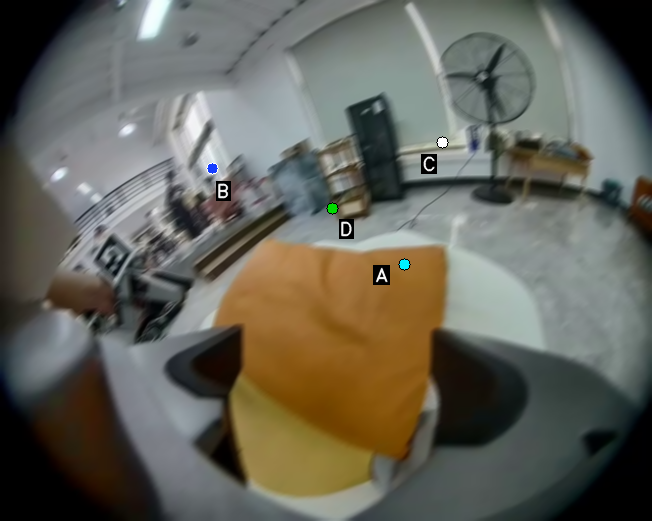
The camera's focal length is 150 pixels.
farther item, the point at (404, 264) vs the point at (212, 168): The point at (212, 168)
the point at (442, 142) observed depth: 1.36 metres
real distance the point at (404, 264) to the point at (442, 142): 2.19 metres
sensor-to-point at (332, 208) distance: 2.05 metres
